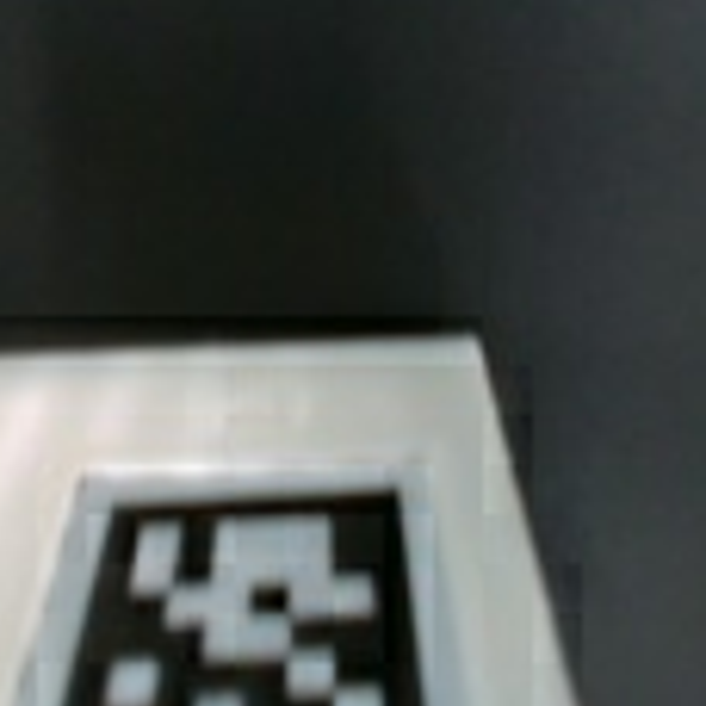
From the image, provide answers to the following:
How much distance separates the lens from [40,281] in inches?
3.35

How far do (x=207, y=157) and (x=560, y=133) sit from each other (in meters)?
0.030

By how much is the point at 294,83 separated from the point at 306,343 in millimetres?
13

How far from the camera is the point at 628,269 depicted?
0.085 meters

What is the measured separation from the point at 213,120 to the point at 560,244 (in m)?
0.030

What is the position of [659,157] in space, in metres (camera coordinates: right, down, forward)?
(0.026, -0.009, 0.083)

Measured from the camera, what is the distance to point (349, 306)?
8.6 centimetres

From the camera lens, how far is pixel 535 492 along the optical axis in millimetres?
89

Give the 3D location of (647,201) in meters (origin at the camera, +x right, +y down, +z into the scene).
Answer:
(0.025, -0.007, 0.084)

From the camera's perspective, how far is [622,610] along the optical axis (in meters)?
0.091

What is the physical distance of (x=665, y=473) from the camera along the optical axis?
8.9 cm

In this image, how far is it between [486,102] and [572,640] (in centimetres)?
3.0

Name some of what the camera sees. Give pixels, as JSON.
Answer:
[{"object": "tag", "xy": [250, 647]}]

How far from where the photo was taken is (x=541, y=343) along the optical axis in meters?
0.086

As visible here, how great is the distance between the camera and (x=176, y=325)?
0.086 m
